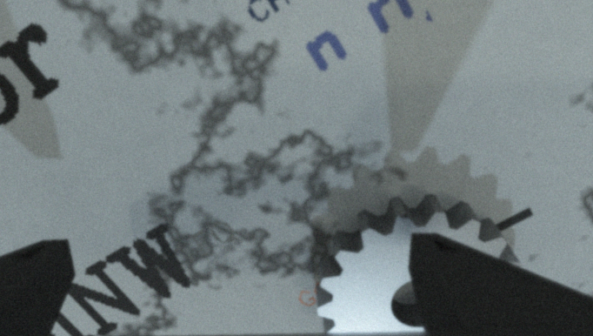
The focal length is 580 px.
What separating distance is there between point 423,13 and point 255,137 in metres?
0.040

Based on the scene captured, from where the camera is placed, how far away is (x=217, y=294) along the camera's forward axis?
0.438 ft

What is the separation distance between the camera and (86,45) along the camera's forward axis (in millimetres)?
110

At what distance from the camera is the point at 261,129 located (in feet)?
0.385

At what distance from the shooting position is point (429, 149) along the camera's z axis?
0.392 feet

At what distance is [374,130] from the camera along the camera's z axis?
11.8 cm

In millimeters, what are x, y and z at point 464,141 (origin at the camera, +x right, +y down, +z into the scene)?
(35, -5, 119)

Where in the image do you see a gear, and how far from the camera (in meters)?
(387, 264), 0.121 meters

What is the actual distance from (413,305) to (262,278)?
3.6cm

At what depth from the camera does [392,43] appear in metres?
0.111

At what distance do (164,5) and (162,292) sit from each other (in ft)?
0.213

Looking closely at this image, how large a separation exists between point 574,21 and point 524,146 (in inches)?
1.01

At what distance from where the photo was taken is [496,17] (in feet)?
0.358

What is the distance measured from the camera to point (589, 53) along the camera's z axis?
112mm

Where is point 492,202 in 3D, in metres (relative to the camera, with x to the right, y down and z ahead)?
(0.042, 0.007, 0.125)
